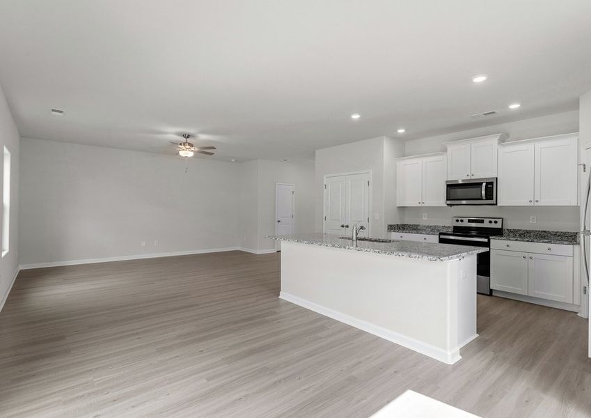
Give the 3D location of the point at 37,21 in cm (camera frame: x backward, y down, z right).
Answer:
(-231, -135, -186)

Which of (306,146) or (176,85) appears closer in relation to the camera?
(176,85)

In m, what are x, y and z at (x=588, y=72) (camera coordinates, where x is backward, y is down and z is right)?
(-3.13, -1.33, 2.86)

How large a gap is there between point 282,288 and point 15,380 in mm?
2897

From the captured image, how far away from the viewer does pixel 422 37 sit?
249cm

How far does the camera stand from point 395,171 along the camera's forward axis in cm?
601

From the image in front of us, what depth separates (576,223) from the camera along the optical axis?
4.32 metres

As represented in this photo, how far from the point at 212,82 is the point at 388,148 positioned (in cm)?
359

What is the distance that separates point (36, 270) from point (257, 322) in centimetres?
533

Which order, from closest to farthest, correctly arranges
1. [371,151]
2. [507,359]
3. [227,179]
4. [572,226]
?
[507,359] < [572,226] < [371,151] < [227,179]

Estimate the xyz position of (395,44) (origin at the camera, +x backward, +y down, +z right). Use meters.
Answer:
(-2.60, -1.33, 0.81)

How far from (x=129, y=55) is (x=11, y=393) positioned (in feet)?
8.98

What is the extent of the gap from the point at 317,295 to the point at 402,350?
4.28ft

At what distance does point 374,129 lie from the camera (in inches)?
211

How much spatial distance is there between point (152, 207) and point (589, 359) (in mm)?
8059

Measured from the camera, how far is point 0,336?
126 inches

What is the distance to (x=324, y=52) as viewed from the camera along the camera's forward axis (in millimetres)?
2740

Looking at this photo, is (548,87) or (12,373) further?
(548,87)

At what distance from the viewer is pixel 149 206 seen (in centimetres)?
785

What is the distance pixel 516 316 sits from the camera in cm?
384

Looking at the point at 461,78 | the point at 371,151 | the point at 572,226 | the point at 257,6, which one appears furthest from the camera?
the point at 371,151

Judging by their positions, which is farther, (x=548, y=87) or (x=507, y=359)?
(x=548, y=87)

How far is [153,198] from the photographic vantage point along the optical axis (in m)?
7.91
